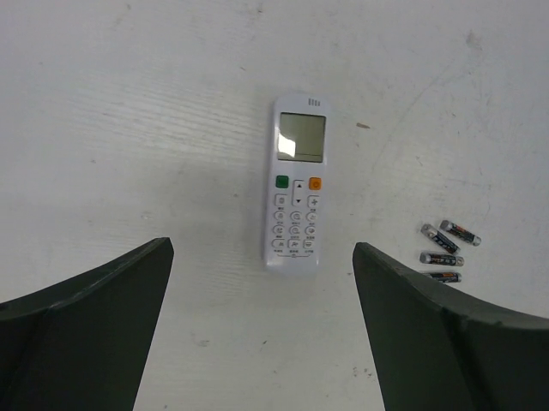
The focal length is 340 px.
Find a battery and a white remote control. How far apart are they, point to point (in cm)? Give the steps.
Battery: at (427, 229), depth ~ 30.9 cm
White remote control: at (300, 122), depth ~ 25.9 cm
Offset in the image plane ~ 14.8 cm
Depth offset = 30.9 - 25.9 = 5.0 cm
Straight-line distance = sqrt(offset in the image plane**2 + depth offset**2) = sqrt(14.8**2 + 5.0**2) = 15.6 cm
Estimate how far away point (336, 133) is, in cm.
28.6
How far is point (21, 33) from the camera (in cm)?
23.1
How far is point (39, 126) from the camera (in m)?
0.241
